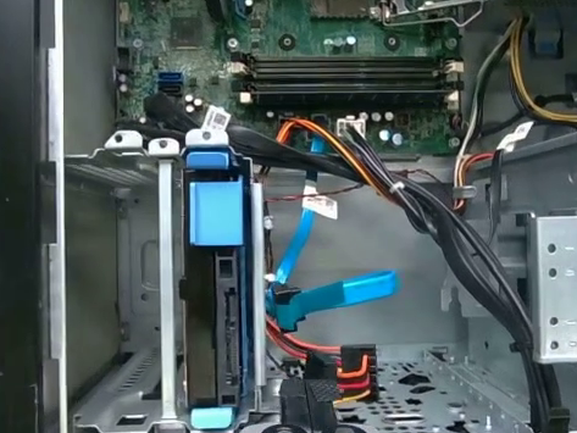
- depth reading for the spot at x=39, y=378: 178 mm
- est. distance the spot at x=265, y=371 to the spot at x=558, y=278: 128 mm
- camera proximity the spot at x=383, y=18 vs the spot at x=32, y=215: the spot at x=32, y=215
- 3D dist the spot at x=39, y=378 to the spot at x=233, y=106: 218 mm
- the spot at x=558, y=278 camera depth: 201 mm
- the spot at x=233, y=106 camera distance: 338 mm
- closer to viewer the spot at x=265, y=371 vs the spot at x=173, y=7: the spot at x=265, y=371
